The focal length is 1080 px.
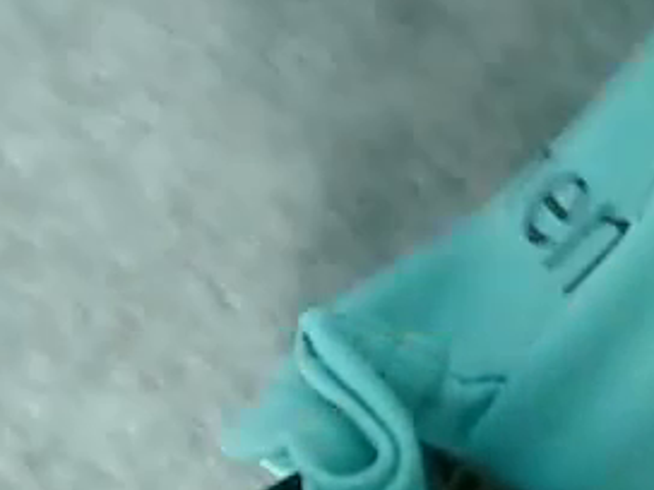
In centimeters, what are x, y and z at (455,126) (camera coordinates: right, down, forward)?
(2.3, -2.1, 19.4)

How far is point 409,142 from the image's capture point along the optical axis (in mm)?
197

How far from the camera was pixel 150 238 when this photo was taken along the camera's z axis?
216 mm

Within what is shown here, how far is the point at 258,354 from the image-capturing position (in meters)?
0.211

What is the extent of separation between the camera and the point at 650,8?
0.180 meters

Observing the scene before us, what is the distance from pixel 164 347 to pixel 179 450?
0.82 inches

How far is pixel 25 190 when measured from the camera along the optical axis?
8.84 inches

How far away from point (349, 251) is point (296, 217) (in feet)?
0.039

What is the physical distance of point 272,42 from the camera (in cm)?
20.4

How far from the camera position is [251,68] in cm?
20.6

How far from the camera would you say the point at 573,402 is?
127 mm

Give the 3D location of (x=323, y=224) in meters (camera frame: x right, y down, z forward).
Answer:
(-0.001, -0.004, 0.204)

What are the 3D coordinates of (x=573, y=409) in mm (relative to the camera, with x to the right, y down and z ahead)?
(29, 20, 127)

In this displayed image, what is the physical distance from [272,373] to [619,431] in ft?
0.318

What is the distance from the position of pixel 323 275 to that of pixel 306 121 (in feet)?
0.094

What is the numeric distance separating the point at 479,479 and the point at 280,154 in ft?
0.326

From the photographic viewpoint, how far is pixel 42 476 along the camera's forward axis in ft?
0.754
